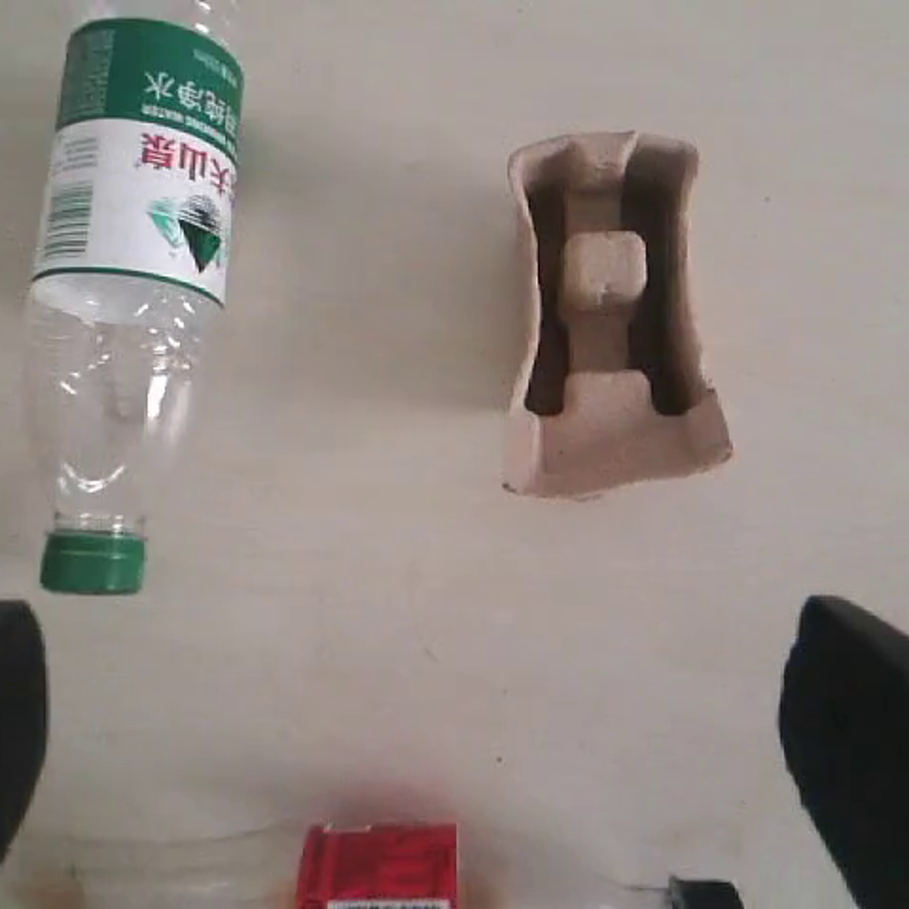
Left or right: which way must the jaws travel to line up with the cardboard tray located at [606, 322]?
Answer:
right
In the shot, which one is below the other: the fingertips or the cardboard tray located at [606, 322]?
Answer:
the fingertips
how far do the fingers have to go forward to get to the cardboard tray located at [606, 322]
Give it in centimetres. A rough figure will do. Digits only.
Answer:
20
